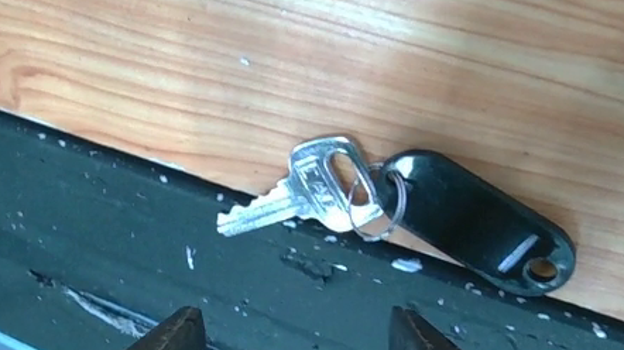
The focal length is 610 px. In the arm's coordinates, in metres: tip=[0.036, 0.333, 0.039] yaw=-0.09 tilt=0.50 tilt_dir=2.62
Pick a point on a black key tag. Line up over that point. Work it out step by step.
Black key tag: at (463, 215)
Where the gripper would land: (318, 255)
Error right in the picture ≈ 0.037 m
Error up in the picture ≈ 0.025 m
Picture right, in the arm's axes = (cos(yaw), sin(yaw)) = (cos(-0.09), sin(-0.09)) = (0.996, -0.090)
Picture up, in the arm's axes = (-sin(yaw), cos(yaw)) = (0.090, 0.996)
Move = error right * picture right + error up * picture up = 0.037 * (0.996, -0.090) + 0.025 * (0.090, 0.996) = (0.039, 0.022) m
New position = tip + move = (0.036, 0.333) + (0.039, 0.022) = (0.075, 0.355) m
Distance to move = sqrt(0.039^2 + 0.022^2) = 0.045 m
Lined up before the move (within 0.02 m)? 0.045 >= 0.02, so no
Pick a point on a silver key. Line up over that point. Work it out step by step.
Silver key: at (309, 196)
Where the gripper would land: (318, 255)
Error right in the picture ≈ -0.003 m
Error up in the picture ≈ 0.019 m
Picture right, in the arm's axes = (cos(yaw), sin(yaw)) = (cos(-0.09), sin(-0.09)) = (0.996, -0.090)
Picture up, in the arm's axes = (-sin(yaw), cos(yaw)) = (0.090, 0.996)
Move = error right * picture right + error up * picture up = -0.003 * (0.996, -0.090) + 0.019 * (0.090, 0.996) = (-0.001, 0.019) m
New position = tip + move = (0.036, 0.333) + (-0.001, 0.019) = (0.035, 0.352) m
Distance to move = sqrt((-0.001)^2 + 0.019^2) = 0.019 m
Lined up before the move (within 0.02 m)? 0.019 < 0.02, so yes
